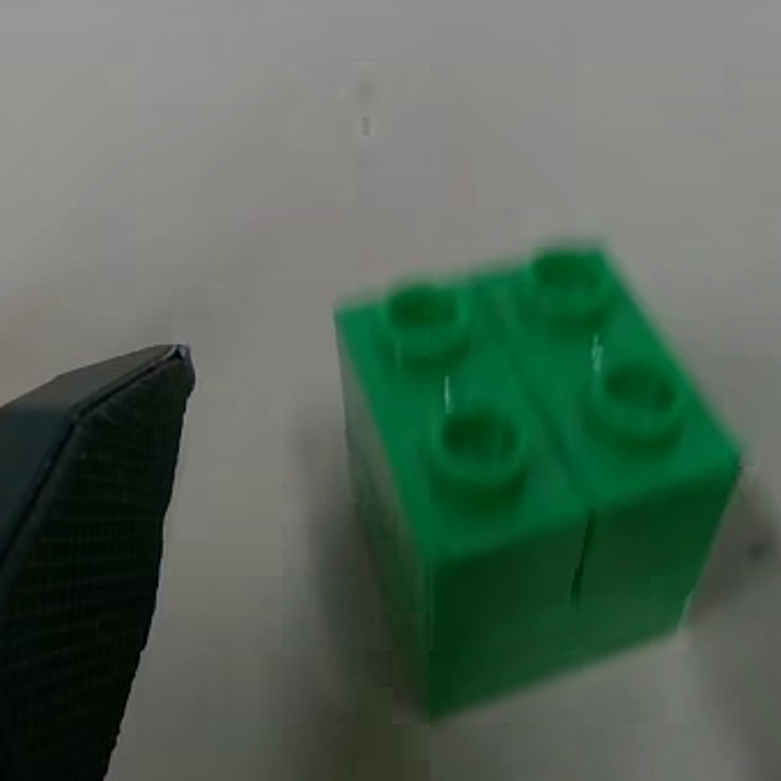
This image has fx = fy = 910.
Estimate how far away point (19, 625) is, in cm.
6.1
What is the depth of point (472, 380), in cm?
10.0
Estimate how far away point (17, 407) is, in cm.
7.6
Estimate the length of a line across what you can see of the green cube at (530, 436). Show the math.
Actual size ~ 4.9 cm
Edges: (473, 274), (607, 656)
Size in pixels = sqrt((607 - 473)**2 + (656 - 274)**2) = 405 px
